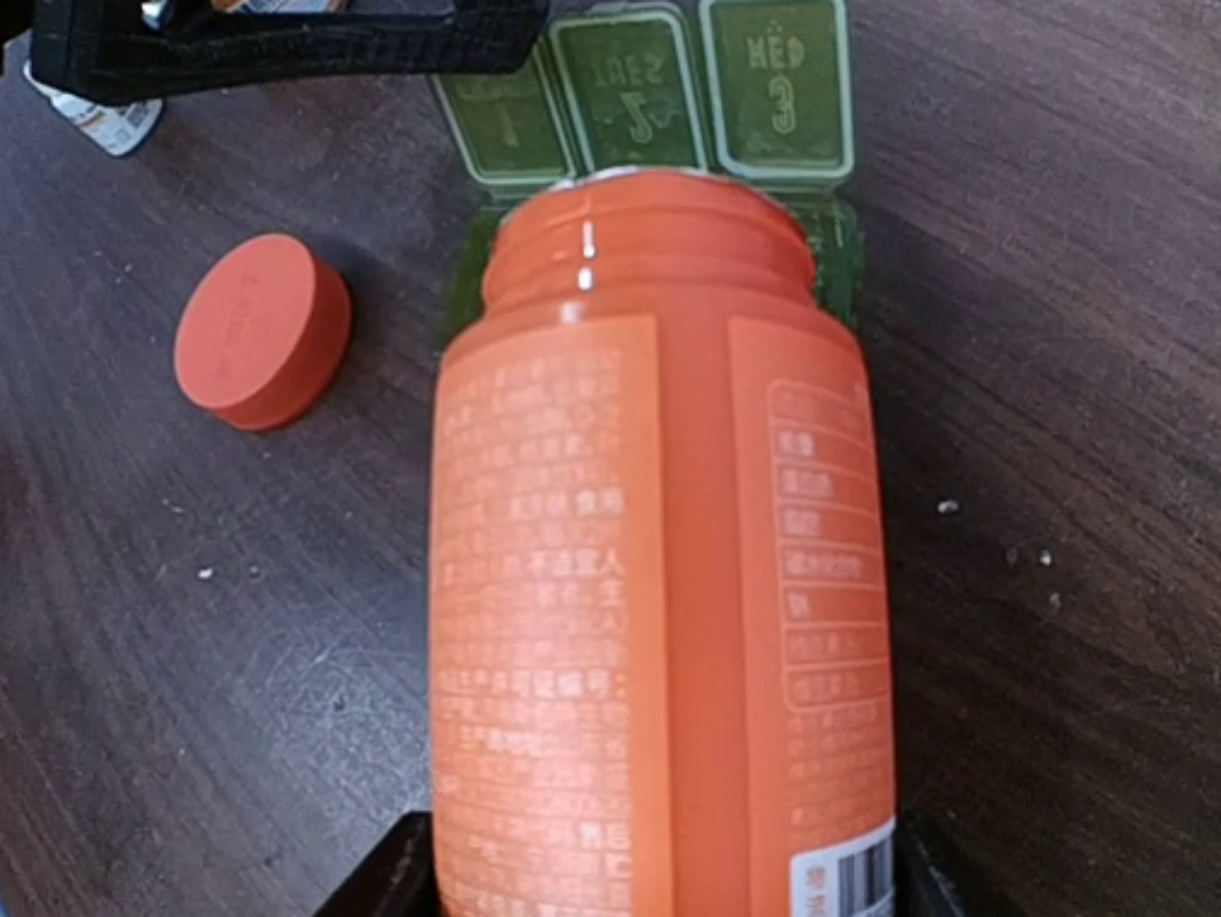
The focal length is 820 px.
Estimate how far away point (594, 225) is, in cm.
8.5
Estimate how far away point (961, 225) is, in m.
0.168
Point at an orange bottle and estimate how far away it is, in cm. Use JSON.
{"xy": [667, 710], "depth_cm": 6.5}
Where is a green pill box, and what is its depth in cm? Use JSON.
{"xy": [778, 37], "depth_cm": 13.5}
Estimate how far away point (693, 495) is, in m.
0.071
